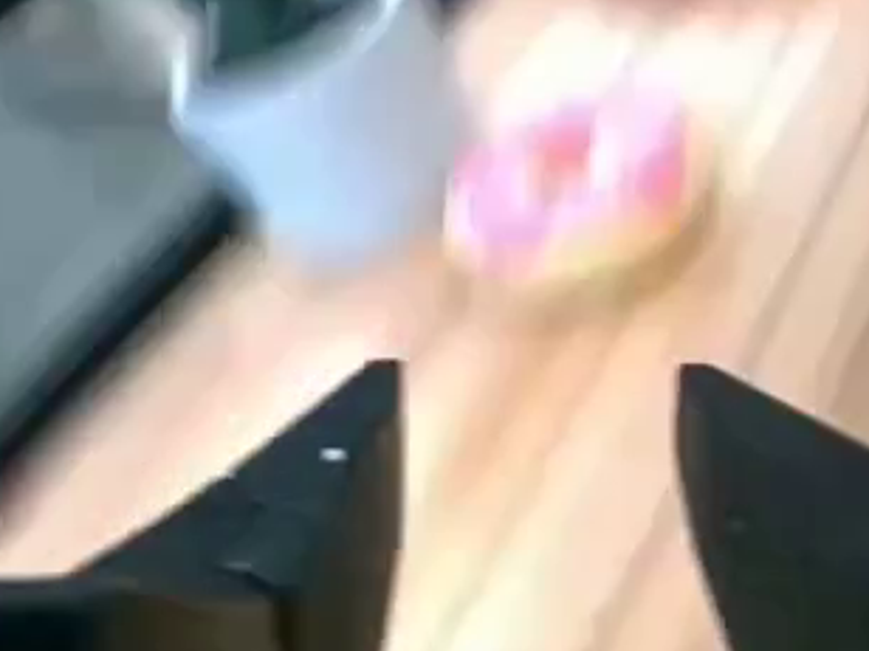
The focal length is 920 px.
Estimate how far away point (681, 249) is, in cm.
26.4
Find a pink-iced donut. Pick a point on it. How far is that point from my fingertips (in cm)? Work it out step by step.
Where the fingertips would meet: pixel (546, 414), depth ≈ 11.0 cm
Pink-iced donut: pixel (576, 190), depth ≈ 25.6 cm
Ahead = object depth - fingertip depth = 25.6 - 11.0 = 14.6 cm
Right of the fingertips ≈ 2.2 cm
Down from the fingertips ≈ -3.7 cm
Distance = sqrt(ahead^2 + right^2 + down^2) = sqrt(14.6^2 + 2.2^2 + (-3.7)^2) = 15.2 cm
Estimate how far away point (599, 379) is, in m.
0.241
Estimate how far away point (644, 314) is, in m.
0.251
